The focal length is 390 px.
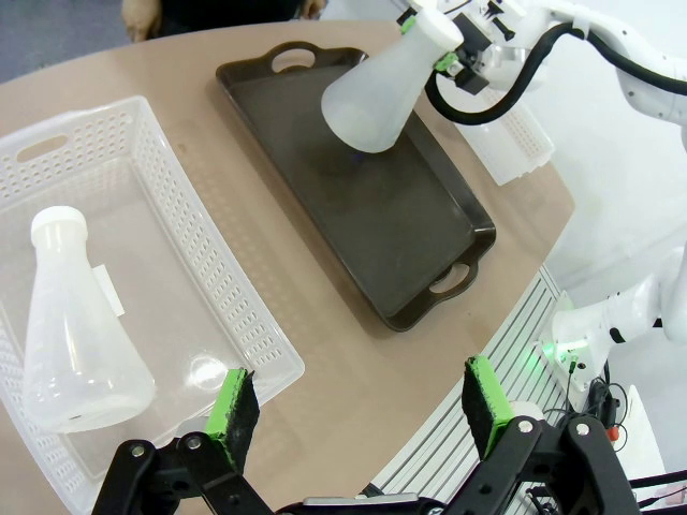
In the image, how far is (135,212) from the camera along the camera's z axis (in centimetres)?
33.5

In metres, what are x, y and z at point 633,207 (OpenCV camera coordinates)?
(1.162, -0.220, 1.237)

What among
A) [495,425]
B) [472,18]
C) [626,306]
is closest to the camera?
[495,425]

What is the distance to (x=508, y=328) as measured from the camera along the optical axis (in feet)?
2.51

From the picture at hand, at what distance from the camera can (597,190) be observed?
1.32m

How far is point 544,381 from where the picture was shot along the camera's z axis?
78.2 cm

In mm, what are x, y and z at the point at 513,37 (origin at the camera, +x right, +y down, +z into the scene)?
(221, -293, 411)

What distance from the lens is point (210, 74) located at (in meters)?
0.44

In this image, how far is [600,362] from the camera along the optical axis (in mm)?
781

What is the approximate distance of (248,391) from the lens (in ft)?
0.42

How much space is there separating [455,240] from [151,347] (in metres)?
0.43

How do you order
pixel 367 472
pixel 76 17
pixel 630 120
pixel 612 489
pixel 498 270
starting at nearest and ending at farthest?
pixel 612 489 < pixel 367 472 < pixel 498 270 < pixel 630 120 < pixel 76 17

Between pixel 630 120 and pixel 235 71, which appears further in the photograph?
pixel 630 120

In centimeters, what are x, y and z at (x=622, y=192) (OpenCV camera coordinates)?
(110.9, -27.9, 125.0)

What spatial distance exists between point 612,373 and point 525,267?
1.40m

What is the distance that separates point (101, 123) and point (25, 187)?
0.10 meters

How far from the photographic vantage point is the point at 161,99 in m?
0.39

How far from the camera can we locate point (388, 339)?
433mm

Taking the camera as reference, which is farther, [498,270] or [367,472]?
[498,270]

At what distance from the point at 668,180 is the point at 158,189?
1622 millimetres

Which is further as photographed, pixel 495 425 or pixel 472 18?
pixel 472 18

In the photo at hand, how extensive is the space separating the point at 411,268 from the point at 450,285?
63 millimetres

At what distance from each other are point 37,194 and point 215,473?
1.144 ft
